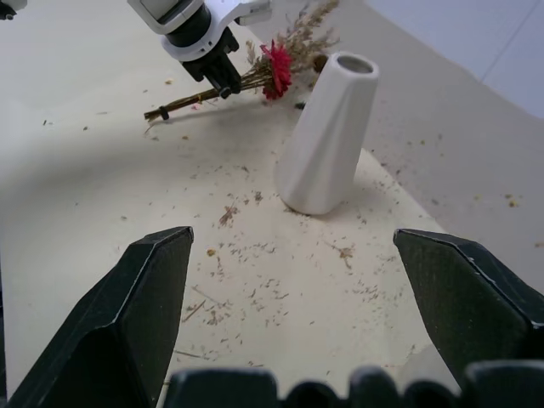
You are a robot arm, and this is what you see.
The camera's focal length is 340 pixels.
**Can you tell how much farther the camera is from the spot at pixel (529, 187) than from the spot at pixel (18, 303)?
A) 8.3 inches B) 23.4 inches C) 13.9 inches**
A

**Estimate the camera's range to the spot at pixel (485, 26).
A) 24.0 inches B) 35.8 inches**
A

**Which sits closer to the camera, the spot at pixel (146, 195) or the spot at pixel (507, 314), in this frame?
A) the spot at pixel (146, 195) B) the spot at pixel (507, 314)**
B

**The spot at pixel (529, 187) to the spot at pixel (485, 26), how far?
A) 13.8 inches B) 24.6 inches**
A

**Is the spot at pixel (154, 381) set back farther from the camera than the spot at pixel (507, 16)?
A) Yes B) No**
B

